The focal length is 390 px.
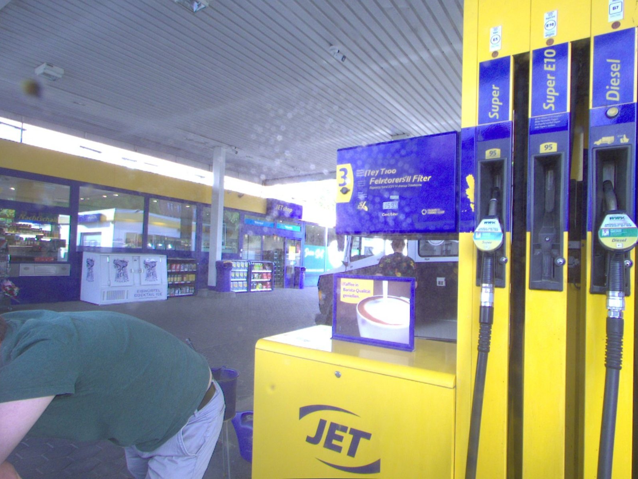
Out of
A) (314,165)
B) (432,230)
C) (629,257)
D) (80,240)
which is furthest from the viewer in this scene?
(314,165)

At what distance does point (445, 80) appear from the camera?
1.13 meters

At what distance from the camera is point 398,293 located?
4888 mm

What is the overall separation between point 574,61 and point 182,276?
11881 mm

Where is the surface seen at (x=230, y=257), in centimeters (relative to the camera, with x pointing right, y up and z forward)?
(-316, -63, 1410)

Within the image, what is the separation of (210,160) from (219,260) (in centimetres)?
412

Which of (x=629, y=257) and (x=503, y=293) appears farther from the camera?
(x=503, y=293)

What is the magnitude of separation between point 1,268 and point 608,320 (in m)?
10.6

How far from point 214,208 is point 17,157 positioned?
5.07 m

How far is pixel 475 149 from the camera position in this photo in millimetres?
1392

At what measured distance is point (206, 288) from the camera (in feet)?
43.3

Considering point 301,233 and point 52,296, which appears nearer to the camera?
point 52,296

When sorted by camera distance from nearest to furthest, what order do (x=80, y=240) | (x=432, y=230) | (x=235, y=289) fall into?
(x=432, y=230) → (x=80, y=240) → (x=235, y=289)

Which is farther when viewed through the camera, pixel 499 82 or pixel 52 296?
pixel 52 296

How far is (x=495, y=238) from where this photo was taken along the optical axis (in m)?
1.07

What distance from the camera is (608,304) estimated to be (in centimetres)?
419

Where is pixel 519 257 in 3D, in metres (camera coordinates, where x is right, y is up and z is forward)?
(0.57, -0.05, 1.10)

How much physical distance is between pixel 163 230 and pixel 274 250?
7663 millimetres

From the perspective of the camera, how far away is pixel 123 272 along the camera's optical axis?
32.5ft

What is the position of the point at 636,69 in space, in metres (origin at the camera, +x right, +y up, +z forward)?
(0.93, 0.48, 1.14)

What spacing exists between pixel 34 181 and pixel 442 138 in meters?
11.7

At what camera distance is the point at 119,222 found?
15494 millimetres

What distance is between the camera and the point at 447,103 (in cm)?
116
